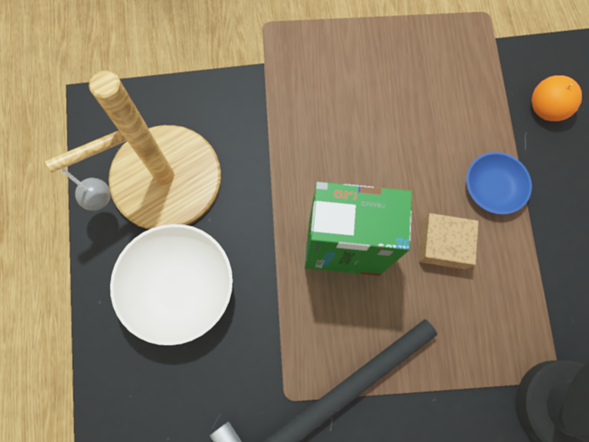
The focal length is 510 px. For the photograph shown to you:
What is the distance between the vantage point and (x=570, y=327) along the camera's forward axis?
26.44 inches

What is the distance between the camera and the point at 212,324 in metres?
0.613

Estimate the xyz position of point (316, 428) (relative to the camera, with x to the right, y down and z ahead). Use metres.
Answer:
(0.026, 0.248, 0.616)

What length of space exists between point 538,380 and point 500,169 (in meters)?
0.282

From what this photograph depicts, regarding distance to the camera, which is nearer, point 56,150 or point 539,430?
point 539,430

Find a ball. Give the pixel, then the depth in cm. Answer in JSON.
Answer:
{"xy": [93, 194], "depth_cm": 61.0}

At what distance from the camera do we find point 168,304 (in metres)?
0.665

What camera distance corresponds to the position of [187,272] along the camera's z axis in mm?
676

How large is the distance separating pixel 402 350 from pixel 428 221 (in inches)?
6.57

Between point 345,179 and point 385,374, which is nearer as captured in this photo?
point 385,374

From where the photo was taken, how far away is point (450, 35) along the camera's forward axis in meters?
0.778

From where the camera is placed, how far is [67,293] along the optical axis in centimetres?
154.7

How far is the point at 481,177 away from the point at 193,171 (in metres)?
0.399

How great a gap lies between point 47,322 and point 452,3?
5.625ft

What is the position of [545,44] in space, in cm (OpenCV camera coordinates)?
(38.1, -26.8, 78.0)

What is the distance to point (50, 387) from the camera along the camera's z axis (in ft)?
4.849

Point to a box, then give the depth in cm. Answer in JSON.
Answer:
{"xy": [357, 228], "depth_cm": 52.1}

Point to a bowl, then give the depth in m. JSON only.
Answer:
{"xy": [499, 183], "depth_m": 0.714}

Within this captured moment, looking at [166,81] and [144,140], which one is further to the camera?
[166,81]

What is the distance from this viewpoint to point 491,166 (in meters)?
0.718
